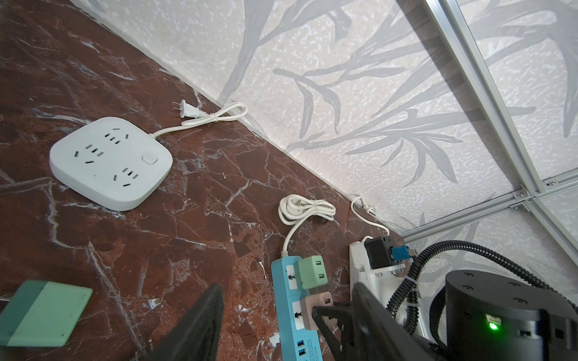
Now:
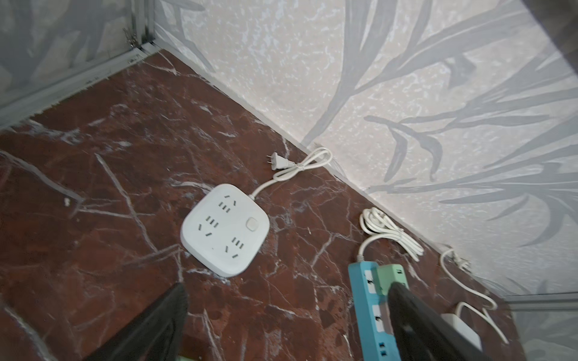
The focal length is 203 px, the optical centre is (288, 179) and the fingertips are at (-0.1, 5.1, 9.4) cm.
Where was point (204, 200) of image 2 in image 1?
[83, 129]
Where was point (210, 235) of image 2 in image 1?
[92, 163]
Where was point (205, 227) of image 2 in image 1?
[84, 155]
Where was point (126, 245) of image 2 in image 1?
out of view
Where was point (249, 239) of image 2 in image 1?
[146, 171]
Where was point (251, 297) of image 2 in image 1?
[153, 231]
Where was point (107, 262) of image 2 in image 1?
out of view
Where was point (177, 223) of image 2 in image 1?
[45, 155]
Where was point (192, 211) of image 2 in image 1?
[65, 138]
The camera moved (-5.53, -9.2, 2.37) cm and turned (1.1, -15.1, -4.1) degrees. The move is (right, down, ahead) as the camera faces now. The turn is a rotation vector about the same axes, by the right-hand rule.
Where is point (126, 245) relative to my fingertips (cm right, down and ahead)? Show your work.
In image 1: out of view, so can't triangulate
Depth by eye ~ 23.4 cm
Right of the camera ~ -18.7 cm
Down from the camera ~ 7.1 cm
From the fingertips = (right, down, depth) - fingertips = (-18.7, 7.1, 23.4) - (-0.1, 5.1, 9.4) = (-18.6, 2.0, 14.0) cm
Would closing now pinch that exact spot? no
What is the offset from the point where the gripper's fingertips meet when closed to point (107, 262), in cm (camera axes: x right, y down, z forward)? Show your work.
In image 1: out of view, so can't triangulate
Depth by eye ~ 22.0 cm
Right of the camera ~ -19.6 cm
Down from the camera ~ 8.4 cm
From the fingertips = (right, down, depth) - fingertips = (-19.6, 8.4, 22.0) - (-0.1, 5.1, 9.4) = (-19.5, 3.3, 12.6) cm
Would closing now pinch that exact spot? no
